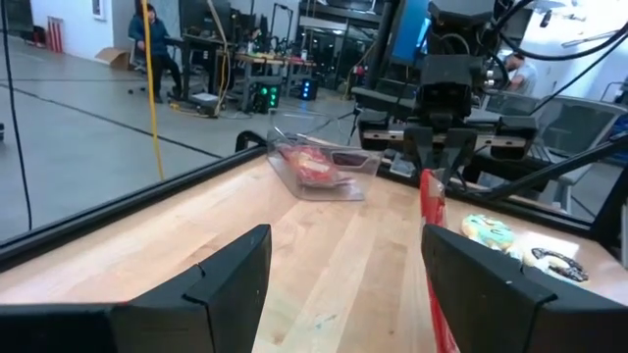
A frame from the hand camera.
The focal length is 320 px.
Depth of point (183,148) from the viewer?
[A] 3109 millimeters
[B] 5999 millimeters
[A]
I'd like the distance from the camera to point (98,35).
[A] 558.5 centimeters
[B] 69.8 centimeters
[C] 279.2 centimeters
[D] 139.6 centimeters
[A]
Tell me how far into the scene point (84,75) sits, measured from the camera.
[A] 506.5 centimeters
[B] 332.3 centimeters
[A]
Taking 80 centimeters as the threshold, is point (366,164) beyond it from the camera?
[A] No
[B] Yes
[A]
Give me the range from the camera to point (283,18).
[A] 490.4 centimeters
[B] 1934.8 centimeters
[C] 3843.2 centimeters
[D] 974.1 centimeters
[A]
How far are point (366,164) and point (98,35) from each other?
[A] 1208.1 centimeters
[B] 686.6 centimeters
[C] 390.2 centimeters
[B]
